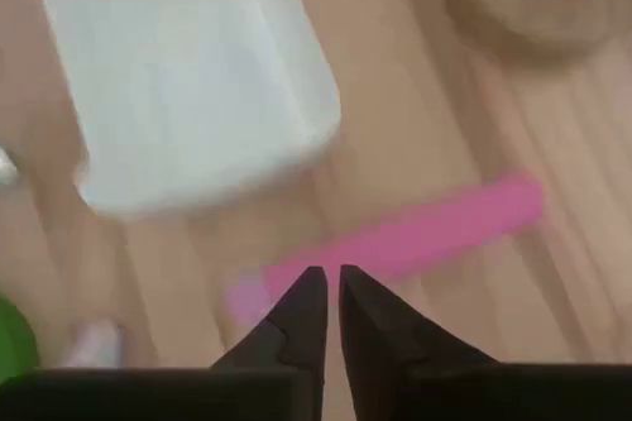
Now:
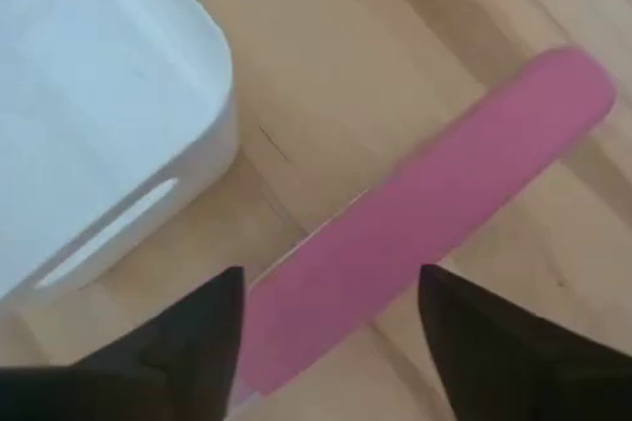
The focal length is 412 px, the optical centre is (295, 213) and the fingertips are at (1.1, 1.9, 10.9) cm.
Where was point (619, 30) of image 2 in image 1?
[580, 171]
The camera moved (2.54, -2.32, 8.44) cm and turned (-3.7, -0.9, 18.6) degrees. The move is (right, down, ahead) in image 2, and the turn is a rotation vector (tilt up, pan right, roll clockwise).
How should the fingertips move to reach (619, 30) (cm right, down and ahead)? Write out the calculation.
In image 1: (580, 171)
Lens distortion: small
Corrected for the turn = (580, 171) rotated by (3.7, 0.9, -18.6) degrees = (561, 51)
Disparity in x = 561 - 619 = -58 px
Pixels from centre = 561 - 295 = 266 px
Depth = (focal length * move right - pixels from centre * move ahead) / disparity = (412 * 2.54 - 266 * 8.44) / (-58) = (1046.48 - 2245.04) / (-58) = -1198.56 / (-58) = 20.7 cm
Right of the camera ~ 16.5 cm
Down from the camera ~ -9.3 cm
Offset = (right, down, depth) - fingertips = (16.5, -9.3, 20.7) - (1.1, 1.9, 10.9) = (15.4, -11.2, 9.8) cm
Would closing now pinch that exact spot? no
